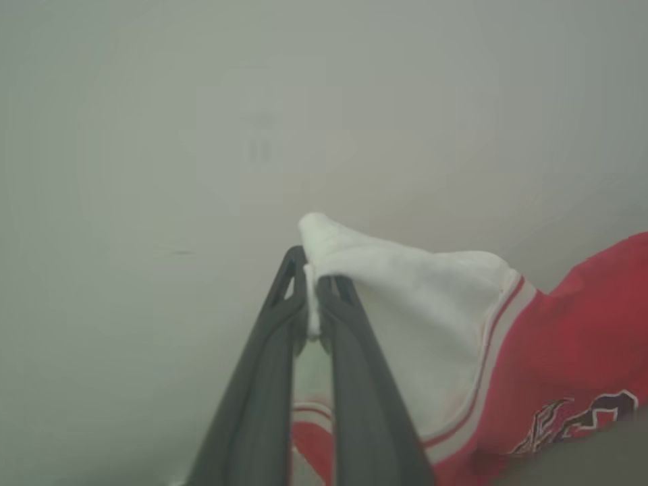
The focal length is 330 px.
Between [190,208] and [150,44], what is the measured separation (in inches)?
6.59

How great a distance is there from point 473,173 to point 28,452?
705 mm

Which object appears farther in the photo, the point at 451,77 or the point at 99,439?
the point at 99,439

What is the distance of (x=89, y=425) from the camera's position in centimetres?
44.2

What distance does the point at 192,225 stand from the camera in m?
0.372

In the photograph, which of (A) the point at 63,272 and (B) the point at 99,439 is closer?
(A) the point at 63,272

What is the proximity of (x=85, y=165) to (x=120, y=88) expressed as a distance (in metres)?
0.089

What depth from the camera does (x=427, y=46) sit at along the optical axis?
34.5 centimetres

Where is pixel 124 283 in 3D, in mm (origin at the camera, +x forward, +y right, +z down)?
(384, -233, 47)

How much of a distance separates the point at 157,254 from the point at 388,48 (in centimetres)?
34.2

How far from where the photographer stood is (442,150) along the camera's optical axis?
0.381 meters

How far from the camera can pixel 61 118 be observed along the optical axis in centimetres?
32.2

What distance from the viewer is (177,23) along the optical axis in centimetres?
31.0

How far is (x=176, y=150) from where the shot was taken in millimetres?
345

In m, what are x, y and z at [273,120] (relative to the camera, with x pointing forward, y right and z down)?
(0.348, -0.053, -0.131)

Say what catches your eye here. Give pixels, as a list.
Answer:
- garment (603, 337)

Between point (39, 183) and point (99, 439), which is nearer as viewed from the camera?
point (39, 183)

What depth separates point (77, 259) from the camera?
14.53 inches
